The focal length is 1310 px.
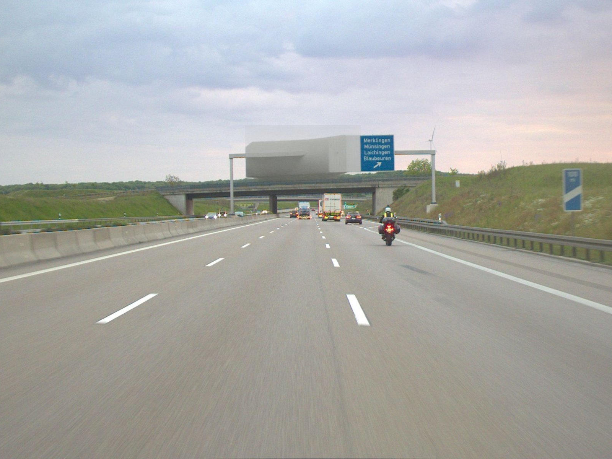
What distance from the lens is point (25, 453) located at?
8.15 meters

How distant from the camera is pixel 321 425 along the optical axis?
921 centimetres

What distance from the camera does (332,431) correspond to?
898 centimetres

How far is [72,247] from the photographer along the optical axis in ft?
132

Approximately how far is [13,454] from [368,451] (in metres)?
2.20

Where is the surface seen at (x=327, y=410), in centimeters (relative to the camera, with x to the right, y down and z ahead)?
(16, 136, 991)

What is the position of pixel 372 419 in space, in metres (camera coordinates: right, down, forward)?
(0.48, 1.36, 9.48)

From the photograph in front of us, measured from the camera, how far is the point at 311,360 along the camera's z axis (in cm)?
1316

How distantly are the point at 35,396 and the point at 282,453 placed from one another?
322 centimetres

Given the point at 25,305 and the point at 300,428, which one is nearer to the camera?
the point at 300,428

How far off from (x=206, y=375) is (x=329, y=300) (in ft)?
32.1

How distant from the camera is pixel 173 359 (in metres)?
13.2

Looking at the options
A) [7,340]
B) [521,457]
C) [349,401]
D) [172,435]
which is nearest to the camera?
[521,457]

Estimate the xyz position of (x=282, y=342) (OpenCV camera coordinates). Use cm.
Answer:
(-27, 127, 1492)

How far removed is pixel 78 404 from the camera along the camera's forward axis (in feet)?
33.2

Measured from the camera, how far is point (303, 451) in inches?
322

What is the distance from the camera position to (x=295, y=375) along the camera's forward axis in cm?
1188

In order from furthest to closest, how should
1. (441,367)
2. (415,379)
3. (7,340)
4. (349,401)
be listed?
(7,340)
(441,367)
(415,379)
(349,401)

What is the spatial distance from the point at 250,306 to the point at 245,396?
9.39 meters

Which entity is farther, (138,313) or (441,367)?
(138,313)

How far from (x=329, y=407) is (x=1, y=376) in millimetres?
3380

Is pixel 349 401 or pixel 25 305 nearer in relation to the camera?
pixel 349 401

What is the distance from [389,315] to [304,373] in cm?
670
